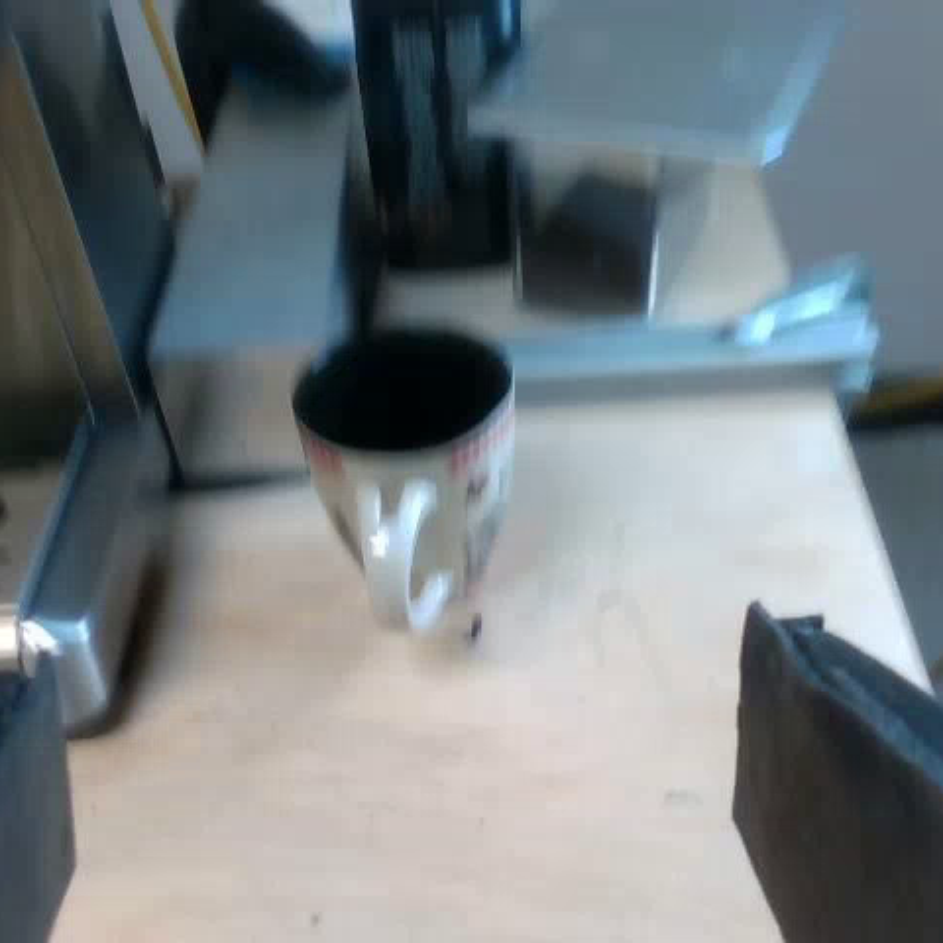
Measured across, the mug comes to 0.074 metres.
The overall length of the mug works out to 0.120 metres.
